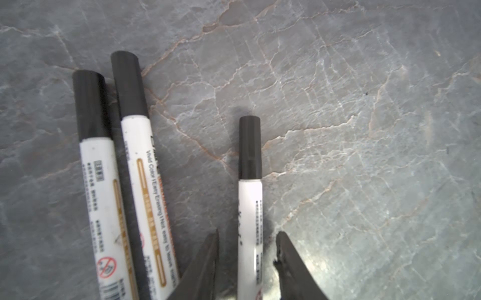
The range from the camera to the black pen cap near (126, 68) is 9.1cm.
As far as I can tell, the white pen near (116, 275) is 8.0cm from the camera.
Measured along its longest side, the black pen cap near (126, 68) is about 3.4cm.
